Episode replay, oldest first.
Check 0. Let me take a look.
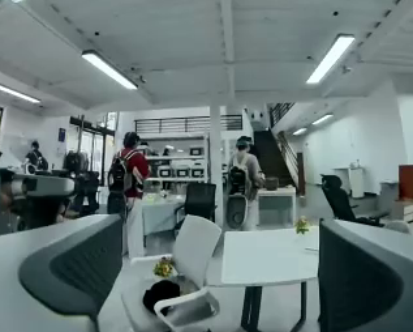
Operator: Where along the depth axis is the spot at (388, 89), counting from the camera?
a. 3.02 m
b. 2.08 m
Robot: a. 3.02 m
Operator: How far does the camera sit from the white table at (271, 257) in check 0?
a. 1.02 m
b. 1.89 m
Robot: a. 1.02 m
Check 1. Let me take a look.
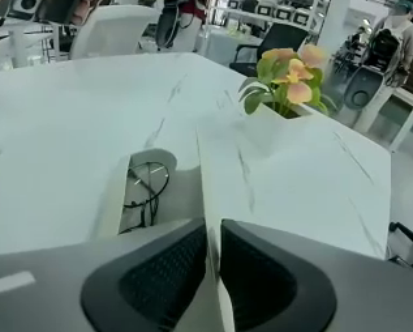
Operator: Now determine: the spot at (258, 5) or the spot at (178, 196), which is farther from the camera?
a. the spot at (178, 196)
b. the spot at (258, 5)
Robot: b. the spot at (258, 5)
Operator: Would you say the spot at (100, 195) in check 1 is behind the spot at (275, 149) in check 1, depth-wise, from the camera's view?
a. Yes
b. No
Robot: b. No
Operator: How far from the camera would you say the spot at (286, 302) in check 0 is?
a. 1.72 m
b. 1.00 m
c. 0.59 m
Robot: a. 1.72 m
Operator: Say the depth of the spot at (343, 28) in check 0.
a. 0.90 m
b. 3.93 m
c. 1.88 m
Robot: c. 1.88 m
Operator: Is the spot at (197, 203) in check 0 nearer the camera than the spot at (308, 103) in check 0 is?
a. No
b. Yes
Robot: b. Yes
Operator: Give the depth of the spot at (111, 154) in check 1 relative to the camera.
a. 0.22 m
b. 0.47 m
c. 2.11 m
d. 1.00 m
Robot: a. 0.22 m
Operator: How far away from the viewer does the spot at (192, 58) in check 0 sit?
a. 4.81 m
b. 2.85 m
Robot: b. 2.85 m
